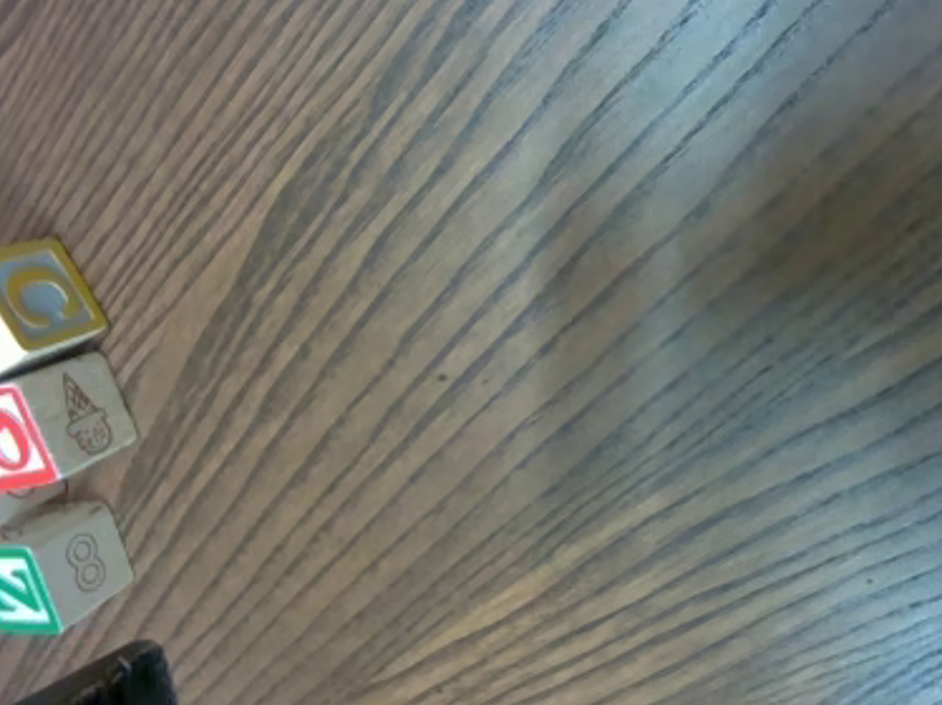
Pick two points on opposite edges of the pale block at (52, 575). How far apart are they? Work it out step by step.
Physical size ≈ 3.7 cm
Edges: (28, 518), (73, 622)
Apparent size = √((73 − 28)² + (622 − 518)²) = 113 px
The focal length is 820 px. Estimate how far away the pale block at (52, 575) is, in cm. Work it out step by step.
Depth = focal length × physical size ÷ apparent size = 820 × 3.7 ÷ 113 = 26.8 cm
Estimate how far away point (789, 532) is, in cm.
20.0
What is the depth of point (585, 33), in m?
0.17
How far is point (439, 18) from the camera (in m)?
0.18
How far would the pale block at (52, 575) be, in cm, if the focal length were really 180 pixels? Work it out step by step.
Depth = focal length × physical size ÷ apparent size = 180 × 3.7 ÷ 113 = 5.9 cm
